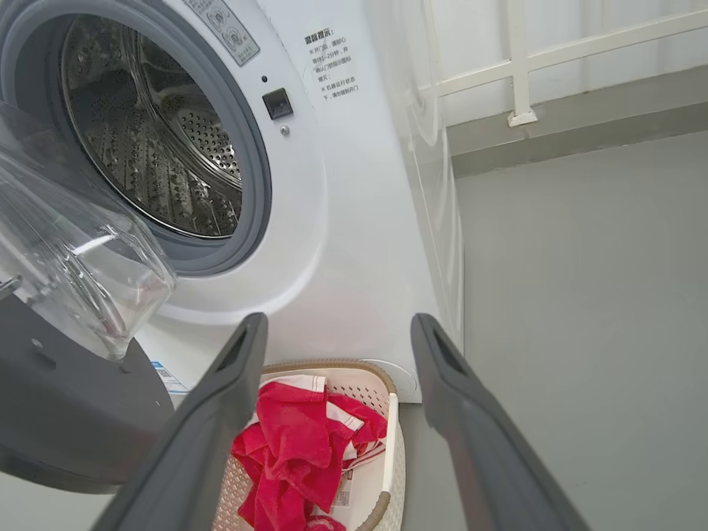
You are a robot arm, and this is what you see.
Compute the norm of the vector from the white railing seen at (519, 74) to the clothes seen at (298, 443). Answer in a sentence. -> Measured in 3D, the distance from the white railing seen at (519, 74) to the clothes seen at (298, 443) is 102.8 centimetres.
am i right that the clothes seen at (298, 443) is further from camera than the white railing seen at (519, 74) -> no
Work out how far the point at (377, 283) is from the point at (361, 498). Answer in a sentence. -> The straight-line distance between the point at (377, 283) and the point at (361, 498) is 29.8 centimetres.
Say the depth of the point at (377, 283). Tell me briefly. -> The depth of the point at (377, 283) is 40.2 centimetres.
